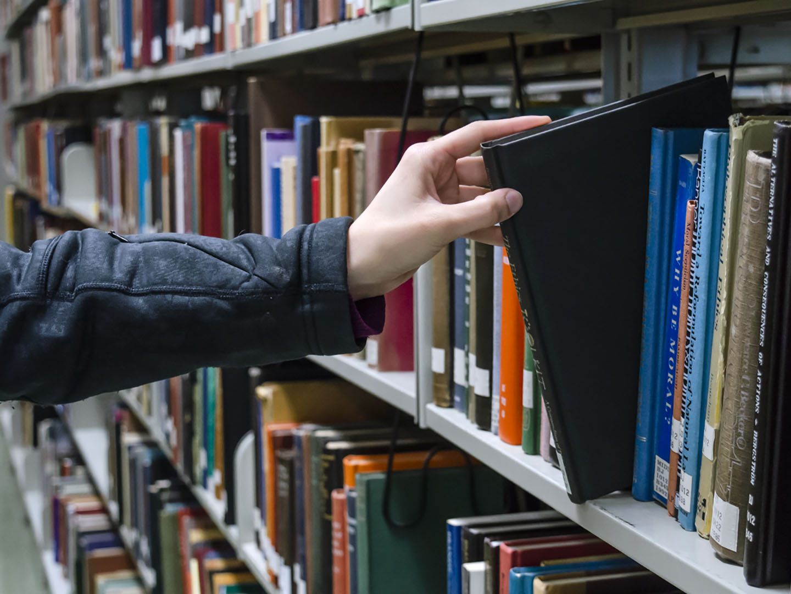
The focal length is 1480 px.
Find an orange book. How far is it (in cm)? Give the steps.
Pixel: (679, 364)
Endpoints: (670, 513), (692, 200)
Span in the image = sqrt((692 - 670)**2 + (513 - 200)**2) = 314 px
Actual span ~ 18.7 cm
Depth = focal length * actual span / span in the image = 1480 * 18.7 / 314 = 88.1 cm
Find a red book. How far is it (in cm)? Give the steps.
Pixel: (404, 293)
Endpoints: (383, 128), (397, 369)
Span in the image = sqrt((397 - 383)**2 + (369 - 128)**2) = 241 px
Actual span ~ 20.8 cm
Depth = focal length * actual span / span in the image = 1480 * 20.8 / 241 = 127.7 cm
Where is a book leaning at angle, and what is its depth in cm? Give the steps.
Pixel: (553, 275)
Endpoints: (572, 500), (603, 107)
Span in the image = sqrt((603 - 572)**2 + (500 - 107)**2) = 394 px
Actual span ~ 23.9 cm
Depth = focal length * actual span / span in the image = 1480 * 23.9 / 394 = 89.8 cm
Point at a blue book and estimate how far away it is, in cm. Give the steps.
Pixel: (700, 317)
Endpoints: (685, 526), (716, 130)
Span in the image = sqrt((716 - 685)**2 + (526 - 130)**2) = 397 px
Actual span ~ 22.9 cm
Depth = focal length * actual span / span in the image = 1480 * 22.9 / 397 = 85.4 cm
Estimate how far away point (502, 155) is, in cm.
87.0
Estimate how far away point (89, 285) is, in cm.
100.4
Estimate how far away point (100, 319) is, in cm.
101.1
